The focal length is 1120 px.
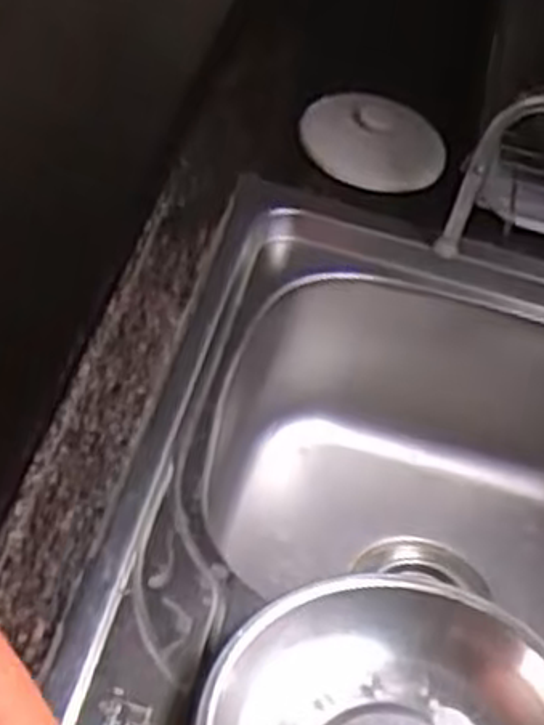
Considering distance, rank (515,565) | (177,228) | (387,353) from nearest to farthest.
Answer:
(177,228), (515,565), (387,353)

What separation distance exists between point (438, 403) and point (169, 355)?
1.280 ft

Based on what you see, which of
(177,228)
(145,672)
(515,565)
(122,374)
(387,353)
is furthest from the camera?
(387,353)

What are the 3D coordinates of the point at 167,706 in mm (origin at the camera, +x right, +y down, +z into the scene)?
(-53, 173, 552)

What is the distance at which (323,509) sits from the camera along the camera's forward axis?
90.9 centimetres

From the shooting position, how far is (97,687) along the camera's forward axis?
1.832 feet

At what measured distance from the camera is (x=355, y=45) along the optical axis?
125.5 cm

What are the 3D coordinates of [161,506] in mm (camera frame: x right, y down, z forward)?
(-64, 83, 642)

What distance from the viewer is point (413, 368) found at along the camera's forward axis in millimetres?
1014

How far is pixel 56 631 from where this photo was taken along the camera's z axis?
57.0cm

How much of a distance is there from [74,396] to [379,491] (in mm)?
326

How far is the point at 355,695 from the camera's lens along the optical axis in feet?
1.897

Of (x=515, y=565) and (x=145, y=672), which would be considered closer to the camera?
(x=145, y=672)

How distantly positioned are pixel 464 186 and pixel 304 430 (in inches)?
9.35

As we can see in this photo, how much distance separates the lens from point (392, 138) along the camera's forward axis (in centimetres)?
88.9

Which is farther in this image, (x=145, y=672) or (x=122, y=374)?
(x=122, y=374)

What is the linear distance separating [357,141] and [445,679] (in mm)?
448

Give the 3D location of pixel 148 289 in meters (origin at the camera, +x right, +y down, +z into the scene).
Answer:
(-0.081, -0.047, 0.749)

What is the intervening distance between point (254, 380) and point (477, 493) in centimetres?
20.3

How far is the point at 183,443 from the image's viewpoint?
0.692 m

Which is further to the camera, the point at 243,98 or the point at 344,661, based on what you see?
the point at 243,98

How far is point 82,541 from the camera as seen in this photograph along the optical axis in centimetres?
60.4

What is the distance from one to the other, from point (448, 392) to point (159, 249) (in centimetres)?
35.4
